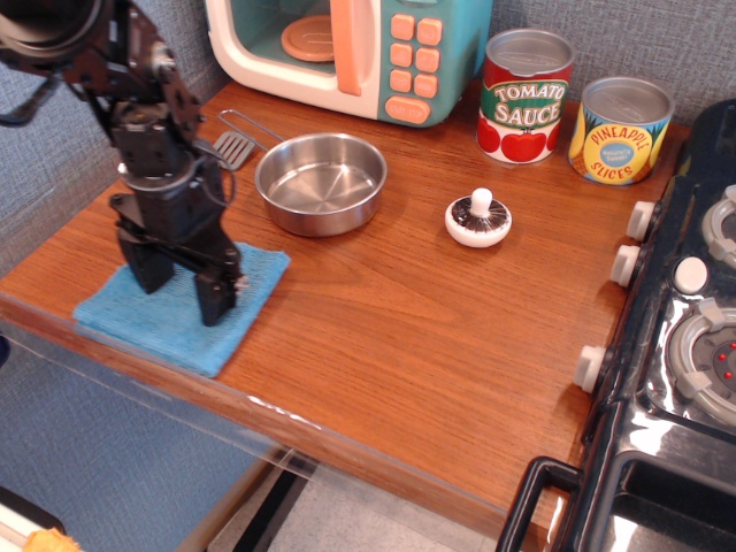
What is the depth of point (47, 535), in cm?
25.8
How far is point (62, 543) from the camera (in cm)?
25.6
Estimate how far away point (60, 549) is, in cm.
25.5
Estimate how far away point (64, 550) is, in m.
0.25
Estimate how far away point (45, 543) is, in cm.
25.6
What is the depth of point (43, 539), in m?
0.26
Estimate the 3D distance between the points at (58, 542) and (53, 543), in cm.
0.2
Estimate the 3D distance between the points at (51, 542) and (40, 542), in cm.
0.4
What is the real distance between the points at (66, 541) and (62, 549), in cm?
0.3
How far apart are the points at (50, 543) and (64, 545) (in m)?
0.006
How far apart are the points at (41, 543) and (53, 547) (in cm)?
0.5
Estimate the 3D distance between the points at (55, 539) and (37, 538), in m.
0.007
